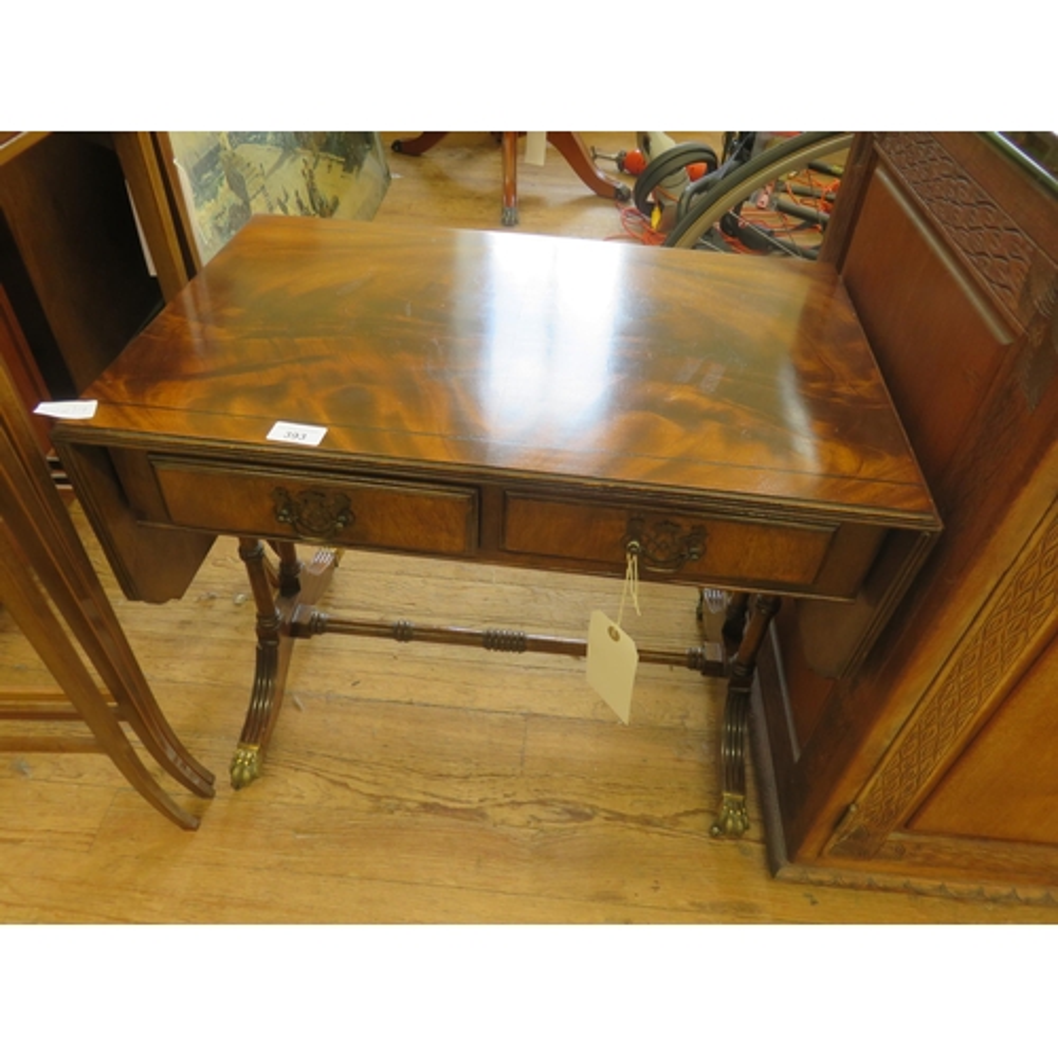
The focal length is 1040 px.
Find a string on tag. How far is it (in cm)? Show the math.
Position in the image: (631, 582)
Edges: (618, 627), (633, 542)
Apparent size = √((633 - 618)² + (627 - 542)²) = 86 px
Physical size ≈ 7.7 cm
Depth = focal length · physical size / apparent size = 1040 · 7.7 / 86 = 93.1 cm
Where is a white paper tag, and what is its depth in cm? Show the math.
Position in the image: (612, 663)
Edges: (599, 610), (625, 722)
Apparent size = √((625 - 599)² + (722 - 610)²) = 115 px
Physical size ≈ 11.0 cm
Depth = focal length · physical size / apparent size = 1040 · 11.0 / 115 = 99.5 cm
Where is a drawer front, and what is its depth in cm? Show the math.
Position in the image: (669, 540)
Edges: (504, 523), (822, 561)
Apparent size = √((822 - 504)² + (561 - 523)²) = 320 px
Physical size ≈ 28.1 cm
Depth = focal length · physical size / apparent size = 1040 · 28.1 / 320 = 91.3 cm
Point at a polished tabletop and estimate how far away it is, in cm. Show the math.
Position in the image: (527, 362)
Edges: (147, 331), (889, 400)
Apparent size = √((889 - 147)² + (400 - 331)²) = 745 px
Physical size ≈ 69.3 cm
Depth = focal length · physical size / apparent size = 1040 · 69.3 / 745 = 96.7 cm
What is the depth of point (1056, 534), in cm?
82.7
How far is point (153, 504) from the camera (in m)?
0.96
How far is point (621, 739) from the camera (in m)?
1.37
